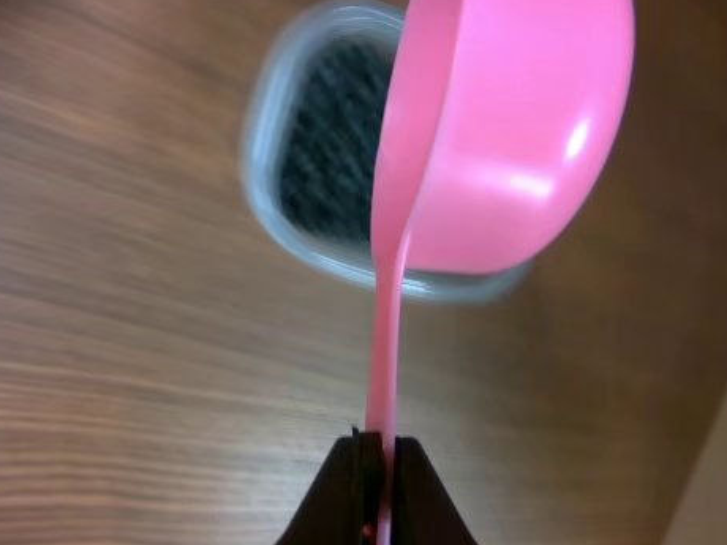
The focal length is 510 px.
- Give me the range from the camera to point <97, 378>.
- 27.7 centimeters
- the camera and point <602, 370> less than 71 centimeters apart? Write 1 for yes and 0 for no.
- 1
- What is the depth value of point <120, 269>?
- 26.9 centimeters
- What is the direct line distance between point <602, 370> and point <187, 313>?
- 35.1 centimeters
- What's the spatial distance between point <97, 378> and point <67, 30>?
- 17.2 centimeters
